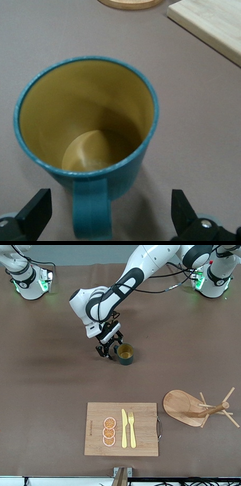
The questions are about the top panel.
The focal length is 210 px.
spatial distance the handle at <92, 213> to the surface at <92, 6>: 35.0 centimeters
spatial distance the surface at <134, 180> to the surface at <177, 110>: 9.8 centimeters
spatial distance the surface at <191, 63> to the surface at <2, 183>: 26.3 centimeters
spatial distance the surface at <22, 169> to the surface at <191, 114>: 18.7 centimeters
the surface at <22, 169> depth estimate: 19.6 centimeters
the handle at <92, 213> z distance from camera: 10.3 centimeters
